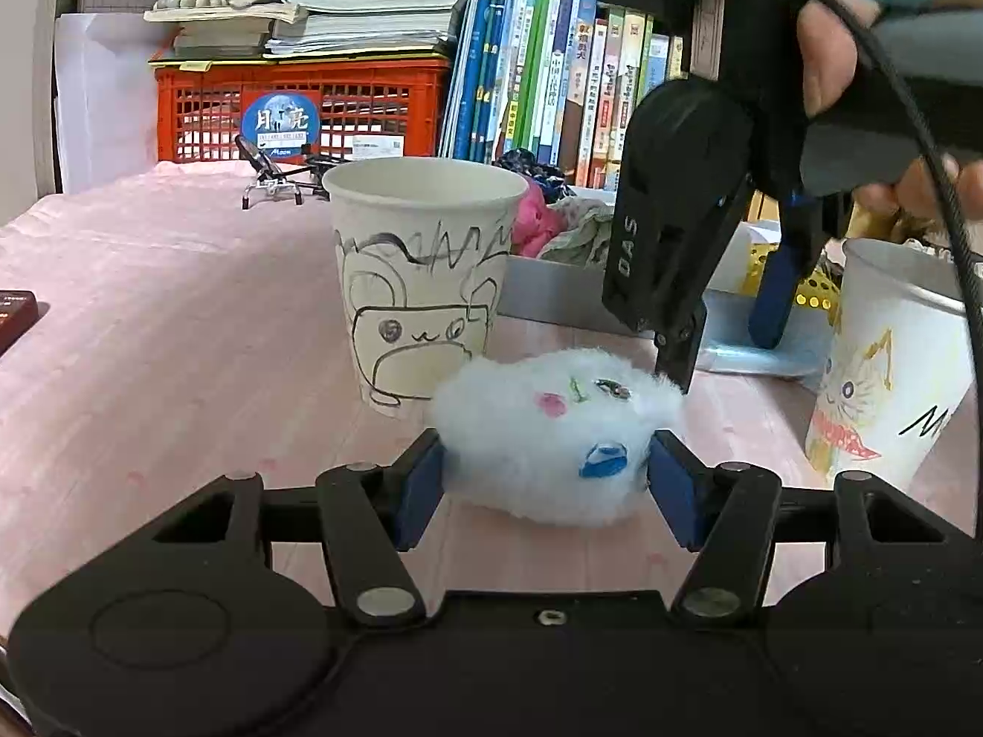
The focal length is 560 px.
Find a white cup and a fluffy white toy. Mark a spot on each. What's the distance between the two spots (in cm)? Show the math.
White cup: pixel (421, 235), depth ≈ 17.0 cm
Fluffy white toy: pixel (545, 437), depth ≈ 13.5 cm
Offset in the image plane ≈ 6.7 cm
Depth offset = 17.0 - 13.5 = 3.5 cm
Straight-line distance = √(offset in the image plane² + depth offset²) = √(6.7² + 3.5²) = 7.6 cm
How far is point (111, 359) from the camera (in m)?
0.197
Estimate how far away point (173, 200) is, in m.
0.429
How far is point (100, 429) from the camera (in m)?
0.157
